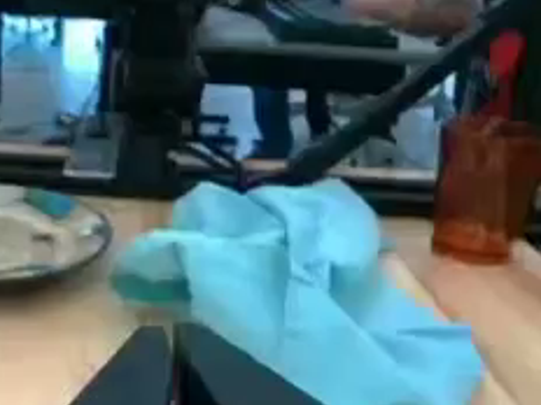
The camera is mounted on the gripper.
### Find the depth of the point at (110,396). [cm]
7.8 centimetres

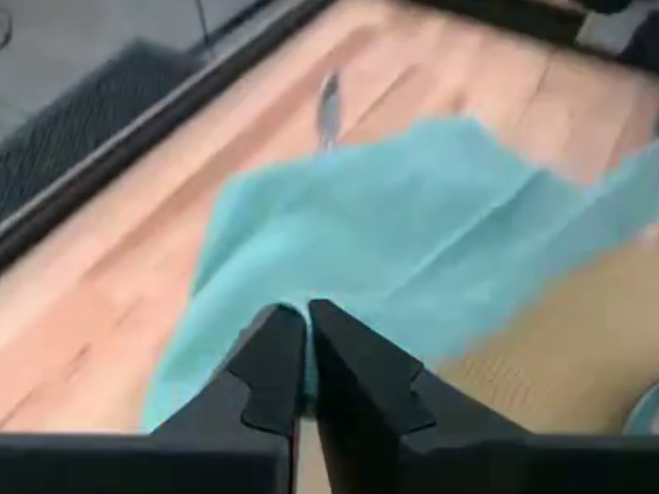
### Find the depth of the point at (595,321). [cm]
41.1 centimetres

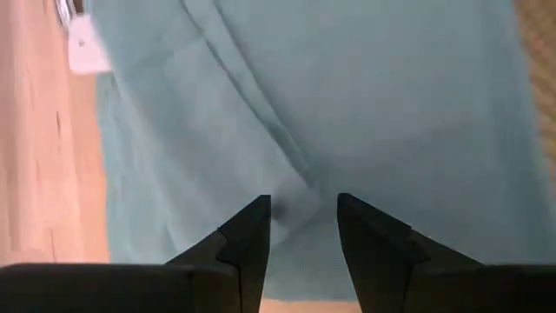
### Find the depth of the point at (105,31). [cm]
16.1 centimetres

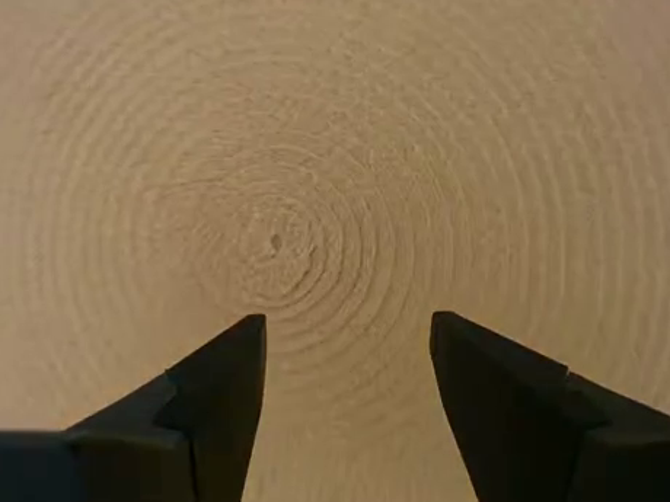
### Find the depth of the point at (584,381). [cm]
7.3 centimetres

